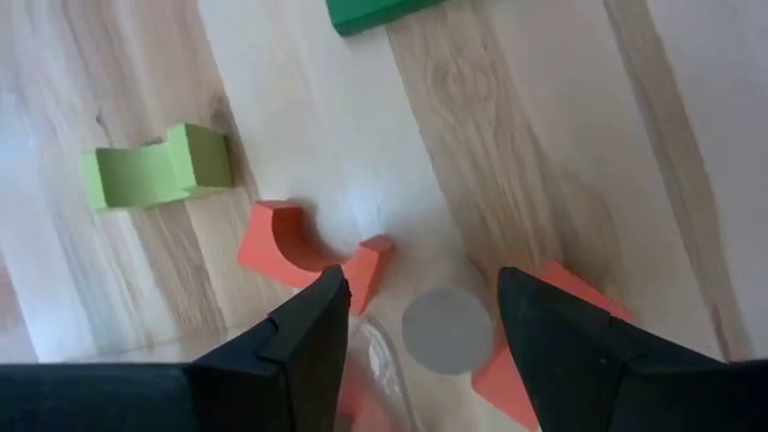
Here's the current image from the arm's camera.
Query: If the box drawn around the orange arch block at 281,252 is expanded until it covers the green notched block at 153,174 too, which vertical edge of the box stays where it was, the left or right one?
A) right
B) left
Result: A) right
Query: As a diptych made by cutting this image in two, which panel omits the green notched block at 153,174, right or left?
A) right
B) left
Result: A) right
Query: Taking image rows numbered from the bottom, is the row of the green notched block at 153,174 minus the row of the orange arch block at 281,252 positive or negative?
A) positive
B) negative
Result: A) positive
